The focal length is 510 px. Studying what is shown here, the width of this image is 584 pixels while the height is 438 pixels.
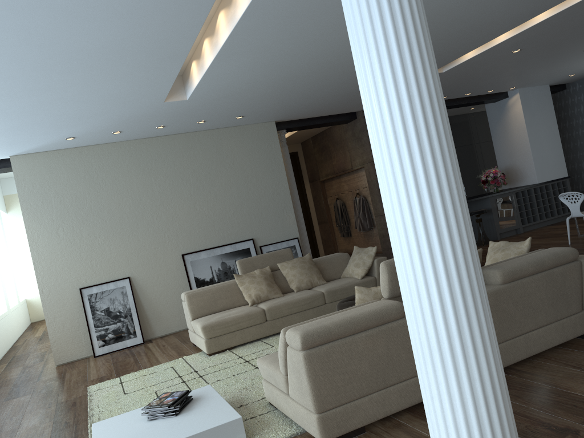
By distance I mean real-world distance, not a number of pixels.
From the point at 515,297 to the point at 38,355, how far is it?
25.0 ft

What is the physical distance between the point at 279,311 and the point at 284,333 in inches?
112

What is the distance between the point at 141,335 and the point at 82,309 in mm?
895

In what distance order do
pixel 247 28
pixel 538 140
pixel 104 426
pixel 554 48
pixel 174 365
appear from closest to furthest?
pixel 104 426
pixel 247 28
pixel 174 365
pixel 554 48
pixel 538 140

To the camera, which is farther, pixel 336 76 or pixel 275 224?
pixel 275 224

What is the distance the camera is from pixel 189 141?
7980 millimetres

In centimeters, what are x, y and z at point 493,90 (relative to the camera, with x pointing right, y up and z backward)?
(413, 262, -1035)

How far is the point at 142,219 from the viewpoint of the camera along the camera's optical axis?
763 cm

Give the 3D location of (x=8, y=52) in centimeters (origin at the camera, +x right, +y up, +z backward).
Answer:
(-210, 123, -374)

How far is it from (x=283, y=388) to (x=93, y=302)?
4741 mm

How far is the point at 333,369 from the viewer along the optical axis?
9.79ft

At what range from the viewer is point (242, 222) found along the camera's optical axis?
26.9 feet

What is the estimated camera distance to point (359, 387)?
3039 mm

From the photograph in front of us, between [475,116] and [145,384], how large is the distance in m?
11.1

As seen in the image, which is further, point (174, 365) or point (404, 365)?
point (174, 365)

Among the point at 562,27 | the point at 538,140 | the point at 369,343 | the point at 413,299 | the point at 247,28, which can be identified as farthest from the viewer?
the point at 538,140

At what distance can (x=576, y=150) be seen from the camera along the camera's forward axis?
11783mm

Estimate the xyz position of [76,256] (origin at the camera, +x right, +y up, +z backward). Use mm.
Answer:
(-3083, -543, -7243)

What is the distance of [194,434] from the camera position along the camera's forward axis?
3.11 metres

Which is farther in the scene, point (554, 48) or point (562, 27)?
point (554, 48)

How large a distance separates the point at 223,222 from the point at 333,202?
149 inches

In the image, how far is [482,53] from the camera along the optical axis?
274 inches

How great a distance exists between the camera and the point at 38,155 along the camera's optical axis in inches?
281
